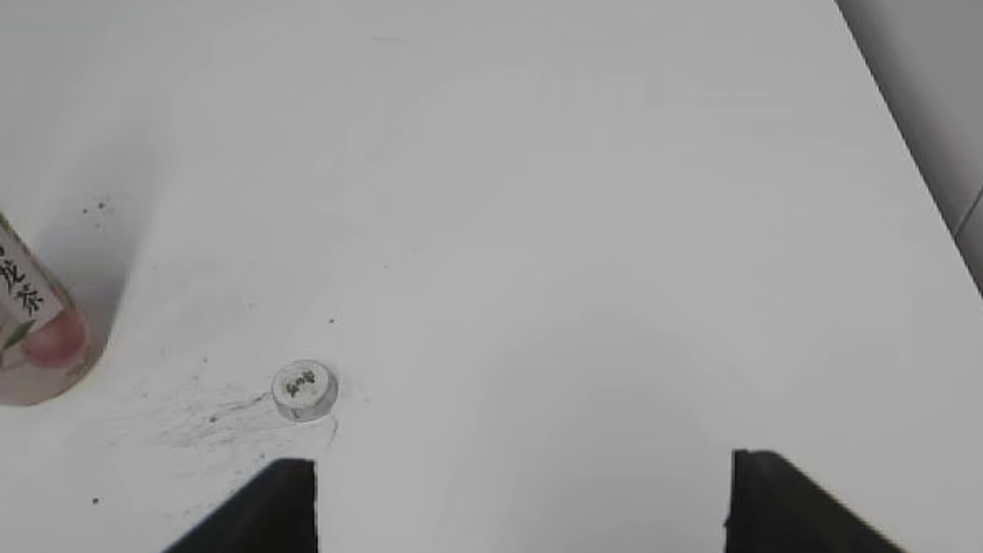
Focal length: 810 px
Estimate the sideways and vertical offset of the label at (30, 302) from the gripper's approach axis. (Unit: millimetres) 222 to the left / 64 down
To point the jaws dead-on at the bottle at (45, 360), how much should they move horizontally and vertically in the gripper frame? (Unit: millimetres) 226 to the left / 96 down
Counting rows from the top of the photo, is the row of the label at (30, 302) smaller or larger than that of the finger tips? smaller
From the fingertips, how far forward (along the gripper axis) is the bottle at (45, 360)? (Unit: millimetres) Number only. 261
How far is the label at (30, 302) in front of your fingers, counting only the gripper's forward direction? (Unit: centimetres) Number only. 25.6
